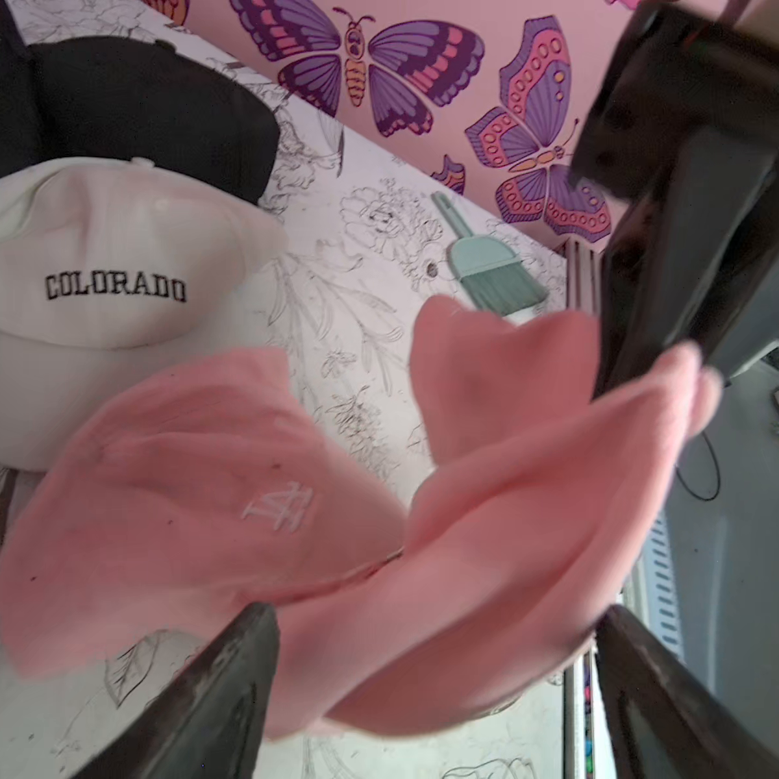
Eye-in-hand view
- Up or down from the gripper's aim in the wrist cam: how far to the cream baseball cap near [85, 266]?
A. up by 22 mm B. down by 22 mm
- A
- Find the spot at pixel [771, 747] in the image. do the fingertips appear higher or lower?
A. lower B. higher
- B
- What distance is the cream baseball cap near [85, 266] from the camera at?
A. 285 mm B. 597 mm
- A
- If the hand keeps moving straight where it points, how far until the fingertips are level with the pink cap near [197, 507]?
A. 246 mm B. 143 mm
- B
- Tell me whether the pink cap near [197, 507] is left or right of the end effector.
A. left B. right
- A
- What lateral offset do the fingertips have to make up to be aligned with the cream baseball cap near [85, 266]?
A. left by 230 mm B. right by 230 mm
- A
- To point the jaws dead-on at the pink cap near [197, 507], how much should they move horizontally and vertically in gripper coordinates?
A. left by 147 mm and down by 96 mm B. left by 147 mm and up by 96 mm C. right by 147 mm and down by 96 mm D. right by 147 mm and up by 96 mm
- A
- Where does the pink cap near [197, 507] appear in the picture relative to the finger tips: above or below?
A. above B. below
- A
